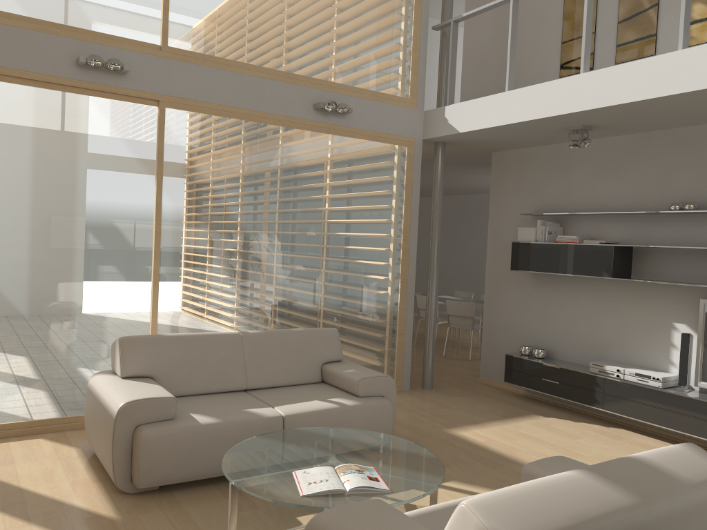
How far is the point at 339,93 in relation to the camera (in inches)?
233

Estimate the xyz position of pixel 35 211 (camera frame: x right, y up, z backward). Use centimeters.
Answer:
(-237, 40, -457)

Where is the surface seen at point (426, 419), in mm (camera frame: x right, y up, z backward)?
(657, -1398, -5522)

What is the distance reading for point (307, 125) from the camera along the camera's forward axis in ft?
18.9

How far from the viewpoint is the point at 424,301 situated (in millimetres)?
9351

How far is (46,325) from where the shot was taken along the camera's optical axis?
15.3 ft

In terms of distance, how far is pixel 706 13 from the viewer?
515cm

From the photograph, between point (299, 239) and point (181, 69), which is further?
point (299, 239)

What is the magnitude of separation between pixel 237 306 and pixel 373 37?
2.98 m

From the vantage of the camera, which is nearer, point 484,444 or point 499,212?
point 484,444

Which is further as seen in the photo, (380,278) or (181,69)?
(380,278)

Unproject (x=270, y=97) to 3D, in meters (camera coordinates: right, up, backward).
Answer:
(-0.75, 1.51, -5.54)

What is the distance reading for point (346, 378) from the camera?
4.62 m

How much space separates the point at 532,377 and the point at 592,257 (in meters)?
1.40

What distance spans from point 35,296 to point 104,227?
0.72m

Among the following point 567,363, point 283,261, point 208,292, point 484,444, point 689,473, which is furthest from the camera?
point 567,363

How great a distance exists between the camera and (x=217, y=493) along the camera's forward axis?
12.2ft

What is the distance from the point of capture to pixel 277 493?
287 cm

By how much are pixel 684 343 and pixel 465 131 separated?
272 cm

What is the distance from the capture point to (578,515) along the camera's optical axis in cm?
179

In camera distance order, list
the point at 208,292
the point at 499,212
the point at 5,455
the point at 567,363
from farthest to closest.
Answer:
the point at 499,212, the point at 567,363, the point at 208,292, the point at 5,455

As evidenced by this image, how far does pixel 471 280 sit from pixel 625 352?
7054 millimetres

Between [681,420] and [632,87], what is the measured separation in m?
2.67
